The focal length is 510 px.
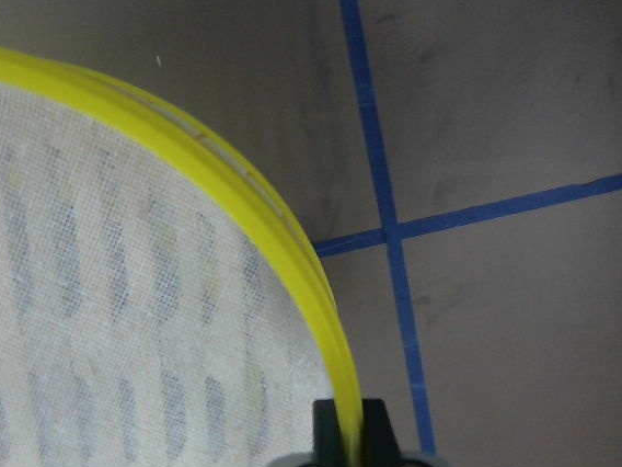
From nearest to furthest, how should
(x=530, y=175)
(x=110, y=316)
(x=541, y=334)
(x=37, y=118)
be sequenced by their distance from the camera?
(x=37, y=118) → (x=110, y=316) → (x=530, y=175) → (x=541, y=334)

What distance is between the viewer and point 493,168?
0.299 meters

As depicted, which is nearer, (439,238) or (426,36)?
(426,36)

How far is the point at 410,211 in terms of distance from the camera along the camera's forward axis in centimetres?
30.0

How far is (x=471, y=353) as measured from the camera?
32.3 cm

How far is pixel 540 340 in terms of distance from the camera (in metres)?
0.326

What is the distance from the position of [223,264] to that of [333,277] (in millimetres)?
154

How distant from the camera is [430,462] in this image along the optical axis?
0.117 m

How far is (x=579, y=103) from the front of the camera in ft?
0.969

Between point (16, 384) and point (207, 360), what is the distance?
6.4cm

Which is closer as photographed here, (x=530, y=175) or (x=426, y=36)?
(x=426, y=36)

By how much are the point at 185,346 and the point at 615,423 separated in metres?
0.323

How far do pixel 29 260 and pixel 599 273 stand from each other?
31.6 cm

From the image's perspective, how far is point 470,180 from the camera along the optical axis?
0.982 feet

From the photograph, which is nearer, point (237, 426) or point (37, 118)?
point (37, 118)

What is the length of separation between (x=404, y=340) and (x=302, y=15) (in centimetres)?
20.0

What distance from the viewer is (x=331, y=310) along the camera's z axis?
13.5 centimetres

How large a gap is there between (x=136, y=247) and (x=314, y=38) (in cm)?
17.2

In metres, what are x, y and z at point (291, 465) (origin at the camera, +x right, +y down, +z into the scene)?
(-0.005, 0.057, 0.123)

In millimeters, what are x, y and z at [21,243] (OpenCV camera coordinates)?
(-88, 3, 153)

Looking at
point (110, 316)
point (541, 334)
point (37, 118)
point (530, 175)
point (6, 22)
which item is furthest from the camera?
point (541, 334)

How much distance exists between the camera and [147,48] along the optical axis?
10.61 inches

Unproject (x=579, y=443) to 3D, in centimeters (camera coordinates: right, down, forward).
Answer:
(18.6, 14.5, 34.5)
